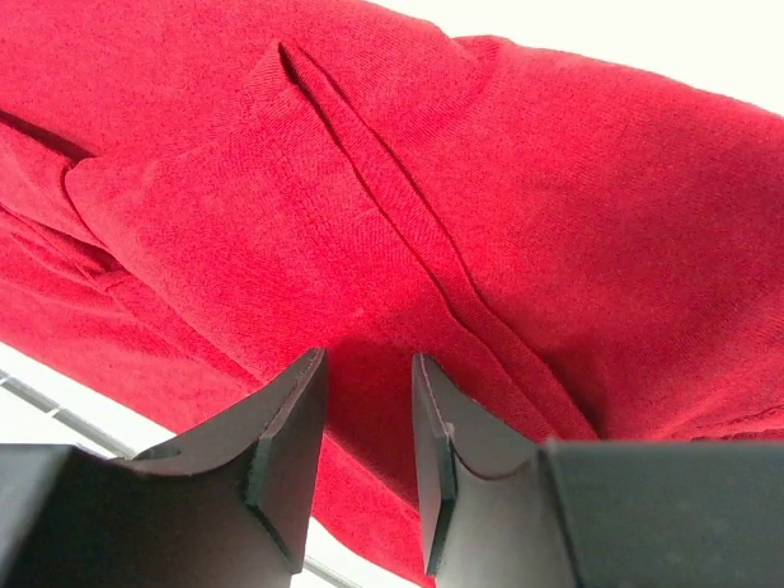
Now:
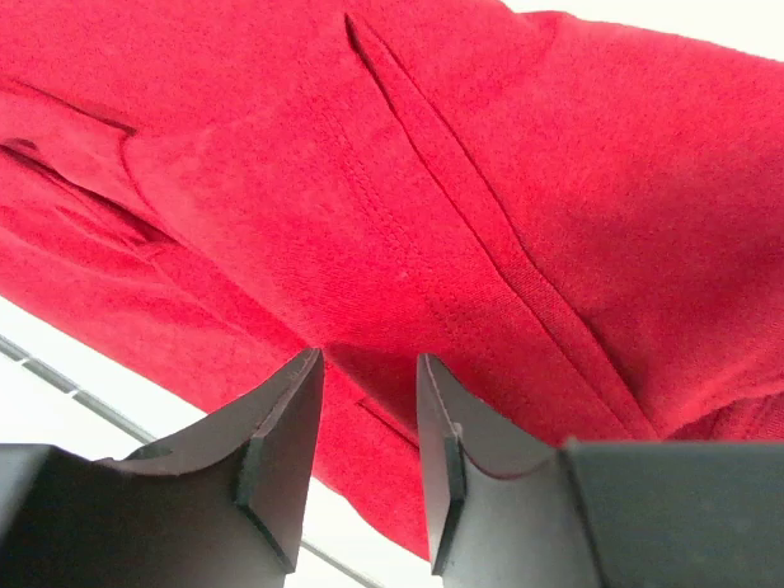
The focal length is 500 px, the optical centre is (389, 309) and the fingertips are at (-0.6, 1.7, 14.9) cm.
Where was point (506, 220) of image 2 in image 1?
[457, 259]
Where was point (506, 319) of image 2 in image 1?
[464, 358]
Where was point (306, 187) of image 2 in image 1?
[258, 221]
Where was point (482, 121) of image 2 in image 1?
[427, 155]
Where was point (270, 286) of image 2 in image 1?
[224, 325]
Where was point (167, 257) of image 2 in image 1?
[124, 288]
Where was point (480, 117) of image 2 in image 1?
[425, 151]
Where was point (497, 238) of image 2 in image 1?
[450, 277]
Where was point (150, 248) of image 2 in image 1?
[107, 279]
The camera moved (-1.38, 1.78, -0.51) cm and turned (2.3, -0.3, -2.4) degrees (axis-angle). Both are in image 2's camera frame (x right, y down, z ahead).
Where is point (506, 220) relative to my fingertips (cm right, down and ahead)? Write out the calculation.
Match in image 1: (457, 259)
Lens distortion: small
Without the rotation = (457, 259) rotated by (-2.3, 0.3, 2.4) degrees = (461, 282)
Disparity in y = 282 − 220 = 62 px
Pixels from centre = 282 − 309 = -27 px
Depth = (focal length × move down − pixels from centre × move ahead) / disparity = (500 × 1.78 − (-27) × (-0.51)) / 62 = (890 − 13.77) / 62 = 876.23 / 62 = 14.1 cm
Right of the camera = (x − centre x) × depth / focal length = (506 − 389) × 14.1 / 500 = 3.3 cm
Down from the camera = (y − centre y) × depth / focal length = (220 − 309) × 14.1 / 500 = -2.5 cm
Offset = (right, down, depth) − fingertips = (3.3, -2.5, 14.1) − (-0.6, 1.7, 14.9) = (3.9, -4.2, -0.8) cm
Between the fingers? no
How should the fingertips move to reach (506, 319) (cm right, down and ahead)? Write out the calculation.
Match in image 1: (464, 358)
Lens distortion: small
Without the rotation = (464, 358) rotated by (-2.3, 0.3, 2.4) degrees = (464, 382)
Disparity in y = 382 − 319 = 63 px
Pixels from centre = 382 − 309 = 73 px
Depth = (focal length × move down − pixels from centre × move ahead) / disparity = (500 × 1.78 − 73 × (-0.51)) / 63 = (890 − (-37.23)) / 63 = 927.23 / 63 = 14.7 cm
Right of the camera = (x − centre x) × depth / focal length = (506 − 389) × 14.7 / 500 = 3.4 cm
Down from the camera = (y − centre y) × depth / focal length = (319 − 309) × 14.7 / 500 = 0.3 cm
Offset = (right, down, depth) − fingertips = (3.4, 0.3, 14.7) − (-0.6, 1.7, 14.9) = (4.0, -1.4, -0.2) cm
Between the fingers? maybe
